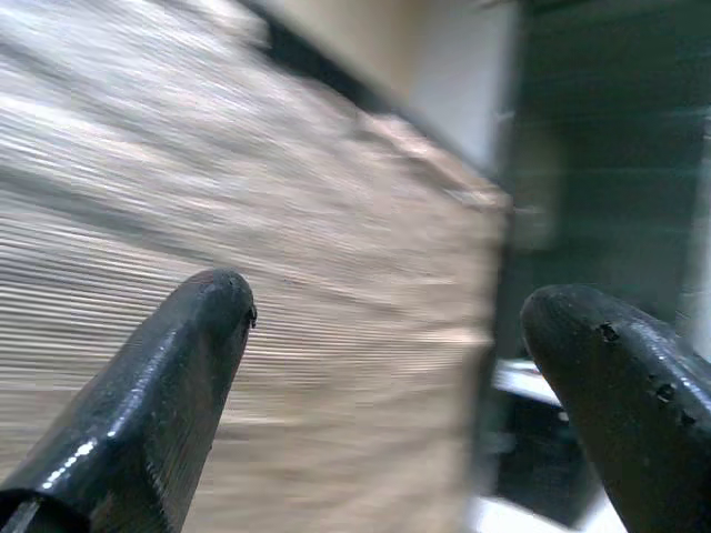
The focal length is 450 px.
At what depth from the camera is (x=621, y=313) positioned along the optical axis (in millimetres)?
73

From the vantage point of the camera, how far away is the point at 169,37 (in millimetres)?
180

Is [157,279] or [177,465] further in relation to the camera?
[157,279]

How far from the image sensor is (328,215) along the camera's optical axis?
25.6 cm

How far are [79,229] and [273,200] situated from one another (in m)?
0.092

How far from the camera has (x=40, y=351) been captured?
0.489 feet

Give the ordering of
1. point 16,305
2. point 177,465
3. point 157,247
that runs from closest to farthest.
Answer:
1. point 177,465
2. point 16,305
3. point 157,247

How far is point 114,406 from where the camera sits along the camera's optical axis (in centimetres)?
5.5

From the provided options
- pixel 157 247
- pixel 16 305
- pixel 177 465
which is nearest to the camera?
pixel 177 465

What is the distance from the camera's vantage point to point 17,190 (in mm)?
143

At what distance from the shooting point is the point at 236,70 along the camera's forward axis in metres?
0.205

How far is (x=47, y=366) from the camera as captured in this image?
0.151m

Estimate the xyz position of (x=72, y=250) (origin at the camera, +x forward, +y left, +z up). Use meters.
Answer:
(0.155, 0.100, 0.002)

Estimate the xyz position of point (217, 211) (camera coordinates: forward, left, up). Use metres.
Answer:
(0.201, 0.062, 0.021)

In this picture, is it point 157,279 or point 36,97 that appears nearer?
point 36,97

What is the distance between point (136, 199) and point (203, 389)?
123mm

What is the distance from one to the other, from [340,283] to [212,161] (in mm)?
108

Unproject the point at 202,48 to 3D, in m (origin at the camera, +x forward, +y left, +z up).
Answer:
(0.191, 0.066, 0.091)

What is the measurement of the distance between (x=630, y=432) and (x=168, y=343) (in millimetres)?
73

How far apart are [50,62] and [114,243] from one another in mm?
65

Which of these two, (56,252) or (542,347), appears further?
(56,252)

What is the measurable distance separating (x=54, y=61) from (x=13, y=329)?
0.092 metres

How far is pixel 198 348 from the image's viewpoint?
7.0 centimetres
